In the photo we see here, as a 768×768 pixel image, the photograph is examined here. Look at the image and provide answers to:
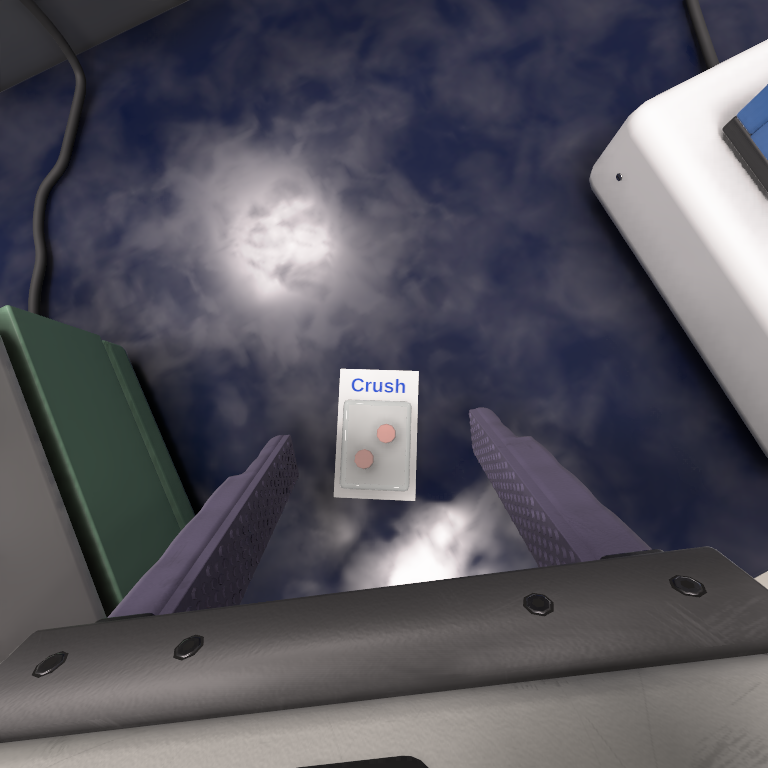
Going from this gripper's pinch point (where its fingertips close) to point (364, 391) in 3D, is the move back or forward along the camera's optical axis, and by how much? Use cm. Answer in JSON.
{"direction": "forward", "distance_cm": 4.2}

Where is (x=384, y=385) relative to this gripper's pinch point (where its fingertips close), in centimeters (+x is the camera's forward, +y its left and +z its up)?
(4.2, -0.1, 3.0)

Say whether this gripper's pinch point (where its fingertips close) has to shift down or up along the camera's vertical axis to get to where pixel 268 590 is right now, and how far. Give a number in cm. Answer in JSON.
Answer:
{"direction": "down", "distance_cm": 9.3}

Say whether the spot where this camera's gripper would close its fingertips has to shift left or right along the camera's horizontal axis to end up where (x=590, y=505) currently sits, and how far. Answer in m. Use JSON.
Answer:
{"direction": "right", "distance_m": 0.057}

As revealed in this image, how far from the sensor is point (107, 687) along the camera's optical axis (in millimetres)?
60

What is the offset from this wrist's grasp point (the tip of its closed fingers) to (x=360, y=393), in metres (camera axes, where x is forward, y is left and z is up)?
(0.042, 0.014, 0.025)

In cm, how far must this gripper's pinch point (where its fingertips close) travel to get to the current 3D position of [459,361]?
7.9

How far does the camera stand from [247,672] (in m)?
0.06

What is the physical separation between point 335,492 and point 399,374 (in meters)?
0.08

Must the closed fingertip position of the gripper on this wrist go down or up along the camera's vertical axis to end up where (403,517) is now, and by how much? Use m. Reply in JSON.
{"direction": "down", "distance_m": 0.050}

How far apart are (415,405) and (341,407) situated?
0.153 feet

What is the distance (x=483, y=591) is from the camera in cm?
6.8

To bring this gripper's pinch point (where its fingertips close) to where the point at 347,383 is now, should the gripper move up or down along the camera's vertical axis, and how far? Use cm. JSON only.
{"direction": "up", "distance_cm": 3.1}

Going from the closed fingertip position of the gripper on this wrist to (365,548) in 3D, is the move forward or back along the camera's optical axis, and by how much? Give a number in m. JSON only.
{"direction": "forward", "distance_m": 0.031}

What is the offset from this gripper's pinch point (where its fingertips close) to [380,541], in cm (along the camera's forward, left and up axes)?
(3.1, 0.1, -6.4)

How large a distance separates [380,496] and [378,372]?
0.252 ft

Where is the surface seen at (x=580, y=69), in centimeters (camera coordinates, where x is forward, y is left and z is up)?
(27.2, -13.6, 21.8)

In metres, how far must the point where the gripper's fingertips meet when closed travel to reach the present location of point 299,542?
0.09

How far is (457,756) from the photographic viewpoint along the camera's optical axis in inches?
1.75

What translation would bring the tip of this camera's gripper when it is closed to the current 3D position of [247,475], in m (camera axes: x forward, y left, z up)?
(-0.048, 0.054, -0.006)
